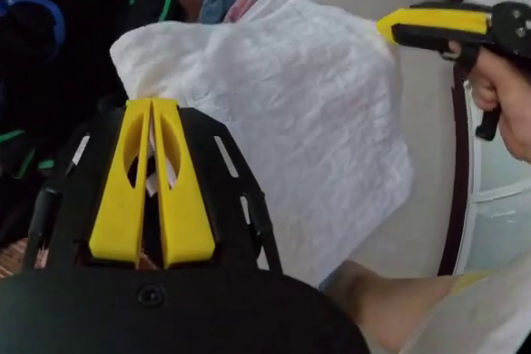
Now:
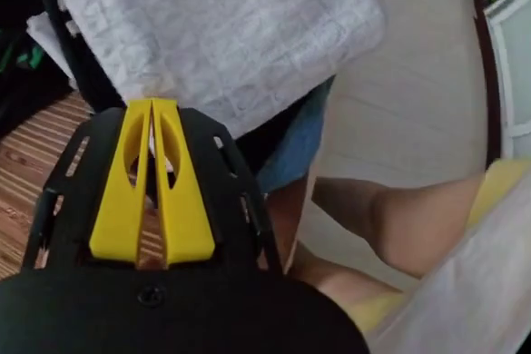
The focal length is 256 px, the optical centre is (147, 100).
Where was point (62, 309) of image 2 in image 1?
on the gripper
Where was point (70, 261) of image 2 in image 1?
on the gripper
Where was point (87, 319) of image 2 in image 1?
on the gripper
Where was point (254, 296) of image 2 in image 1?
on the gripper
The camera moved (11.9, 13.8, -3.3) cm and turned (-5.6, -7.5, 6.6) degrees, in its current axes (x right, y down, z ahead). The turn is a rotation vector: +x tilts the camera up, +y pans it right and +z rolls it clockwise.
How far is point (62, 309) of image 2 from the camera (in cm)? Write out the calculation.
Match in image 1: it moves with the camera, so can't triangulate
Estimated depth ≈ 4.2 cm
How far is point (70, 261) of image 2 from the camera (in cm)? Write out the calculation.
Match in image 1: it moves with the camera, so can't triangulate
Estimated depth ≈ 5.7 cm
